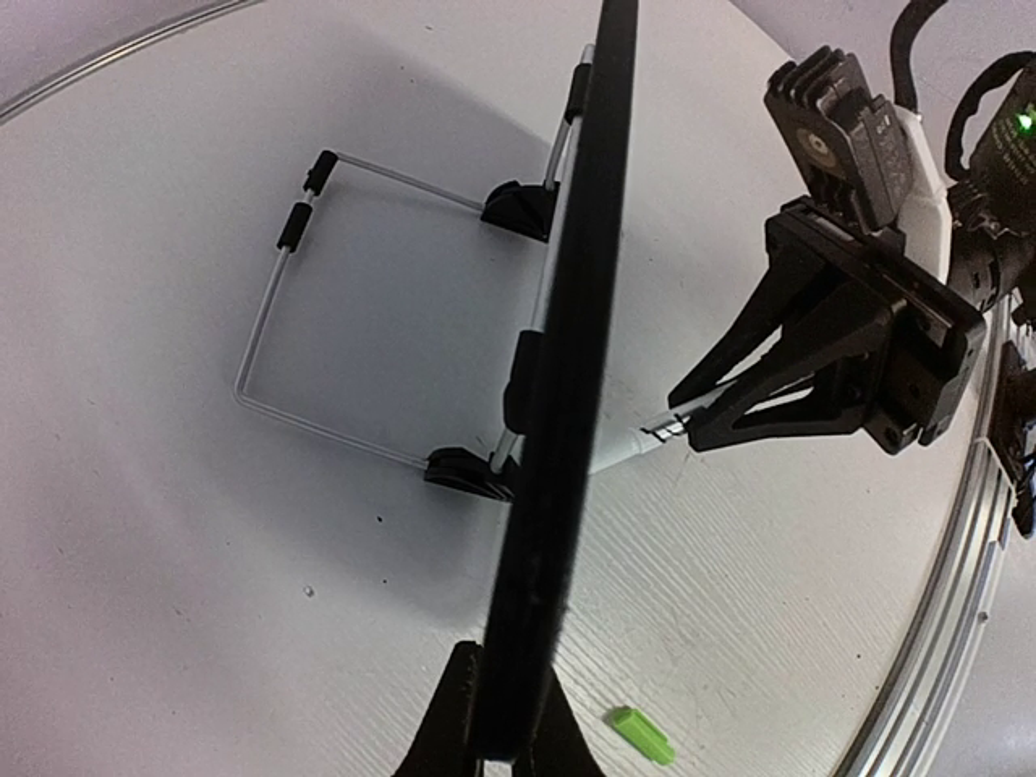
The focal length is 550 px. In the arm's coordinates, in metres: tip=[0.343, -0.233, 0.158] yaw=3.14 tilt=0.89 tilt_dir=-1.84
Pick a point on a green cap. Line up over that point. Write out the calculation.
Green cap: at (627, 721)
Going straight down, the gripper lands at: (401, 622)
Error right in the image ≈ 0.112 m
Error up in the image ≈ -0.056 m
Image right, in the arm's axes = (cos(yaw), sin(yaw)) = (cos(3.14), sin(3.14)) = (-1.000, 0.002)
Image up, in the arm's axes = (-sin(yaw), cos(yaw)) = (-0.002, -1.000)
Move = error right · image right + error up · image up = 0.112 · (-1.000, 0.002) + (-0.056) · (-0.002, -1.000) = (-0.112, 0.056) m
Goal = tip + move = (0.343, -0.233) + (-0.112, 0.056) = (0.231, -0.177) m
Length of the move = √((-0.112)² + 0.056²) = 0.125 m
Lined up to begin with (within 0.02 m)? 0.125 ≥ 0.02, so no
